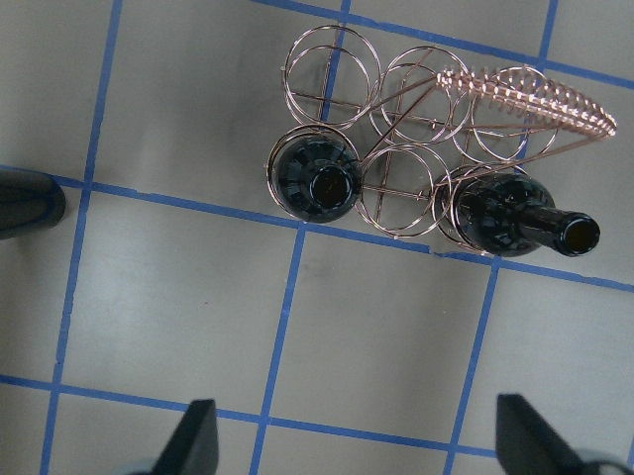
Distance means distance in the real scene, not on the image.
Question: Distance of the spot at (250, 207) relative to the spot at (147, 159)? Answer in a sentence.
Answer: The real-world distance between the spot at (147, 159) and the spot at (250, 207) is approximately 12.5 centimetres.

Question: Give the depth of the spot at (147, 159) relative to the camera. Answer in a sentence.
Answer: The spot at (147, 159) sits 50.9 centimetres from the camera.

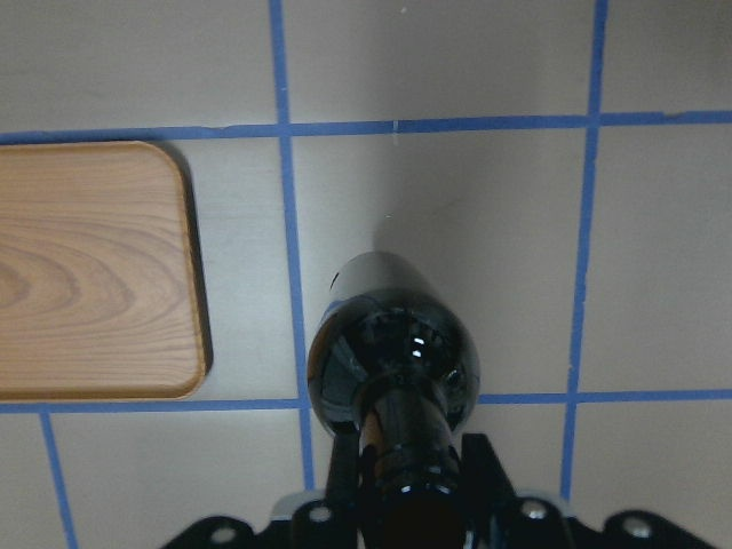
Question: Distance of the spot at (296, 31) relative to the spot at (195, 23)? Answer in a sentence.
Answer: The real-world distance between the spot at (195, 23) and the spot at (296, 31) is approximately 7.7 centimetres.

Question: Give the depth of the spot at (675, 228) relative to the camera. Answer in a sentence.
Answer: The spot at (675, 228) sits 43.1 centimetres from the camera.

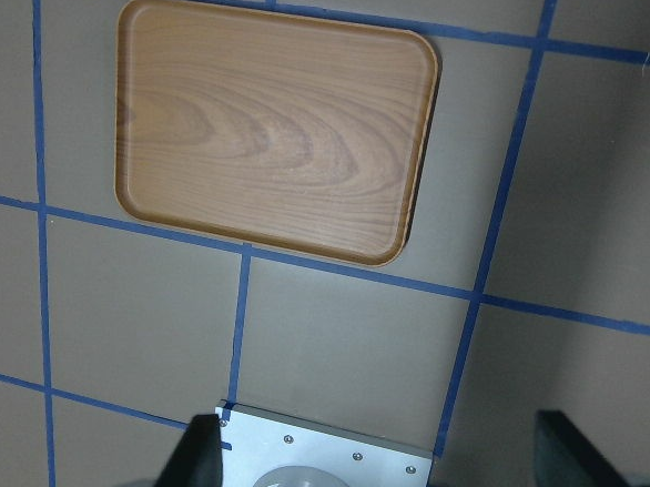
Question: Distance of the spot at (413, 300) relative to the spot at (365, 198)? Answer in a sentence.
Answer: The real-world distance between the spot at (365, 198) and the spot at (413, 300) is approximately 11.6 centimetres.

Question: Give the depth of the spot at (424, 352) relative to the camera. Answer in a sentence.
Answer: The spot at (424, 352) sits 53.4 centimetres from the camera.

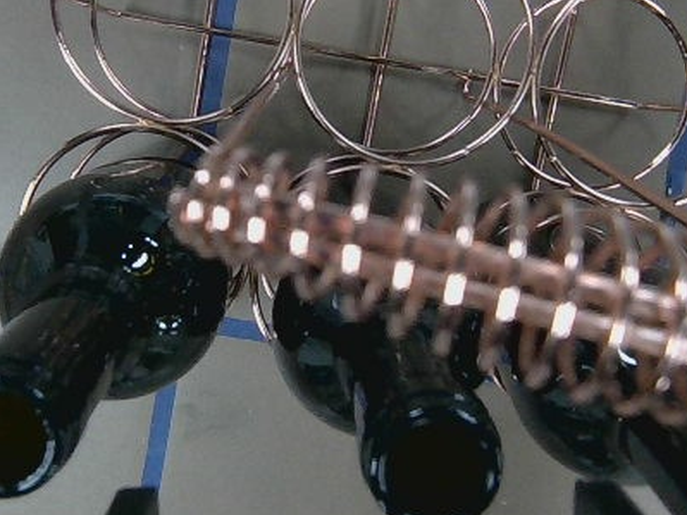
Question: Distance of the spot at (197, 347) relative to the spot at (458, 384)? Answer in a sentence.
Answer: The real-world distance between the spot at (458, 384) and the spot at (197, 347) is approximately 10.0 centimetres.

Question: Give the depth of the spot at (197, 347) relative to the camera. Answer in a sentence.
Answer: The spot at (197, 347) sits 24.0 centimetres from the camera.

